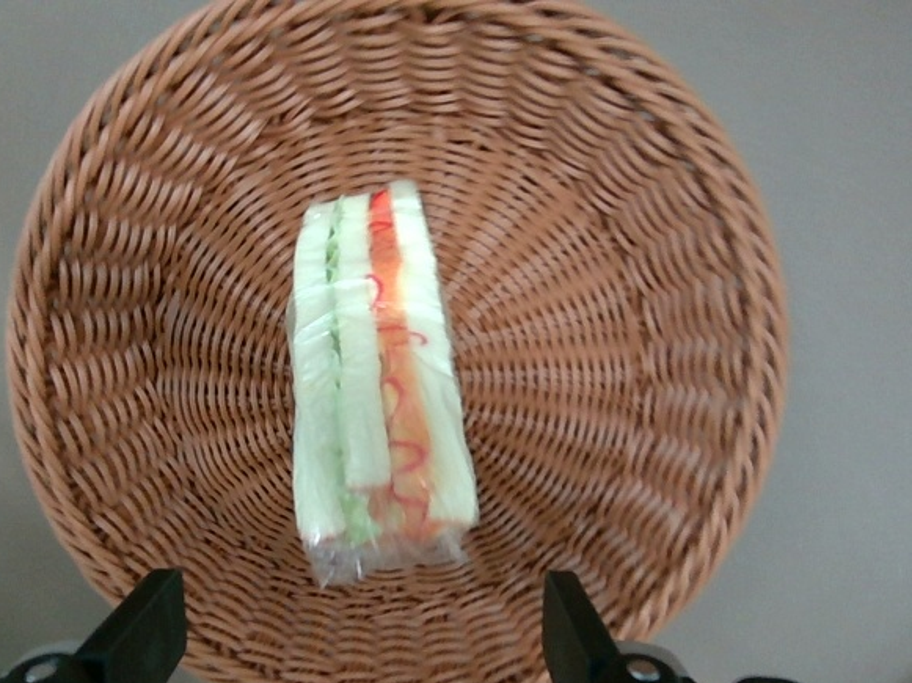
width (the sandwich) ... 46 mm.
